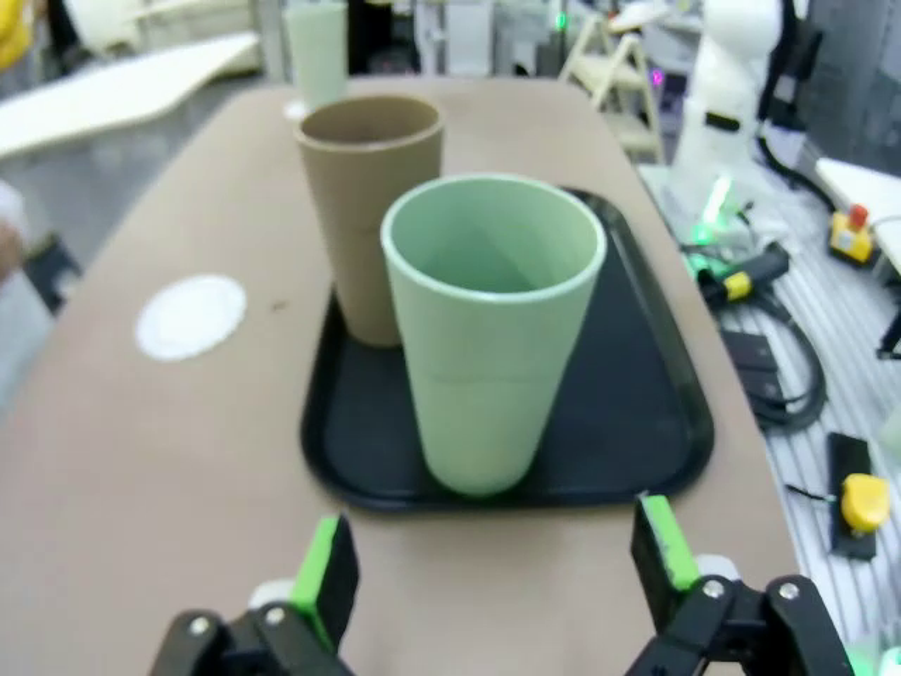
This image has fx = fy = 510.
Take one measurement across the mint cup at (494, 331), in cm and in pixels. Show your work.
Physical size ~ 7.6 cm
Opposite edges: (404, 349), (585, 313)
Apparent size = sqrt((585 - 404)**2 + (349 - 313)**2) = 185 px
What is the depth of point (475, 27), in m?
2.29
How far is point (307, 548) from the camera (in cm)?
26.4
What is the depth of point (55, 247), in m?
1.27
